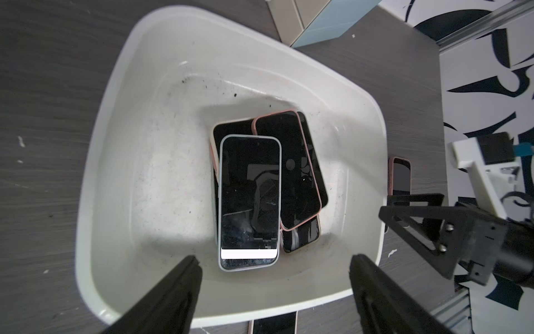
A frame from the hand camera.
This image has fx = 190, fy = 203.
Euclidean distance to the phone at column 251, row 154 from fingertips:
14.0 centimetres
